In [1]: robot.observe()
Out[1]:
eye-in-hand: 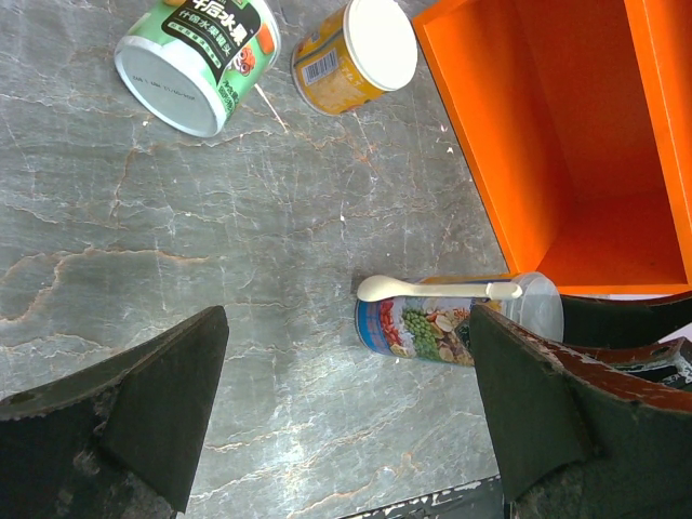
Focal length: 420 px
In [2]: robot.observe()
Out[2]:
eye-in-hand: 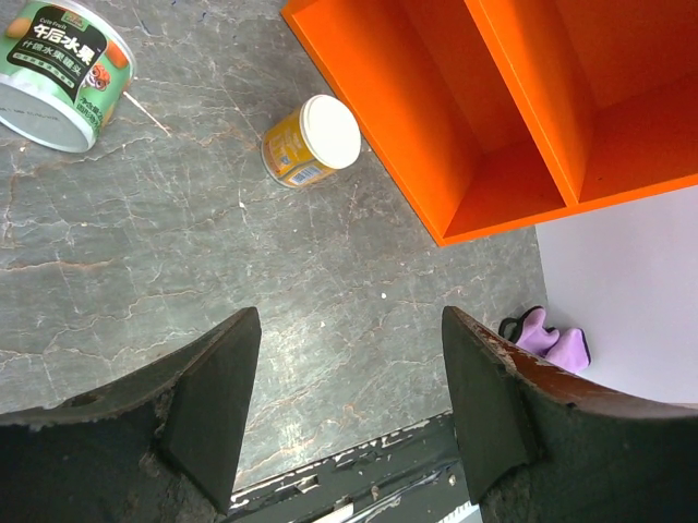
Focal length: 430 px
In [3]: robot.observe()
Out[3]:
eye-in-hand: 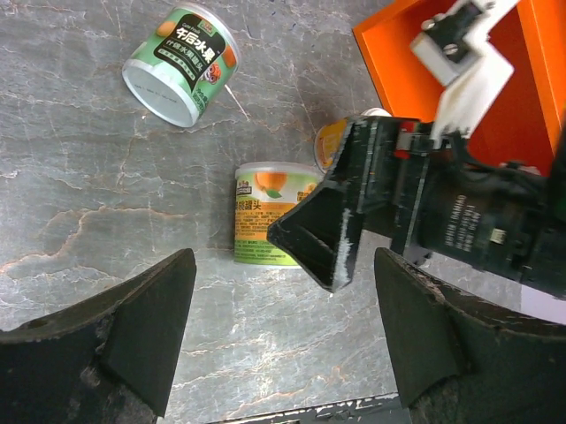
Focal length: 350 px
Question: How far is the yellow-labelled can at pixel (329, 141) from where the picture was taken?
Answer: 375 millimeters

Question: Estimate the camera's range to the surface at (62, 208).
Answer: 251 millimeters

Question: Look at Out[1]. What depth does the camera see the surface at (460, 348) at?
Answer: 266 millimeters

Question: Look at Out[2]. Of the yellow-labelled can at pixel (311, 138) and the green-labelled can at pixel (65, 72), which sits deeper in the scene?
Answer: The yellow-labelled can

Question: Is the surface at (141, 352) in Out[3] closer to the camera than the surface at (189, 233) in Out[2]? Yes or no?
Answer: Yes

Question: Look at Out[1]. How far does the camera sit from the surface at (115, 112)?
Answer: 241 millimeters

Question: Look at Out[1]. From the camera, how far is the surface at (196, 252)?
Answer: 268 millimeters

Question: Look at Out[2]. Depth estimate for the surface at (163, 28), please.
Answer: 360 millimeters

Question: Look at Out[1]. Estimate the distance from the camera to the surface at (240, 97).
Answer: 238 millimeters

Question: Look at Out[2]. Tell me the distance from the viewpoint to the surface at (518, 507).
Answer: 79 millimeters

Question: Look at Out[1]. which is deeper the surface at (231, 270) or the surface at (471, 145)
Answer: The surface at (471, 145)

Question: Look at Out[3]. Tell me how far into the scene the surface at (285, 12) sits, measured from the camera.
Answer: 380 millimeters

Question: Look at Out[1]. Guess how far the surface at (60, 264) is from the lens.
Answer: 219 millimeters

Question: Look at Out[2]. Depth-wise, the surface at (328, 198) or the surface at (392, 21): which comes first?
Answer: The surface at (328, 198)

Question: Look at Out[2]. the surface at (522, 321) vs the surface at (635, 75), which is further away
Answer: The surface at (522, 321)

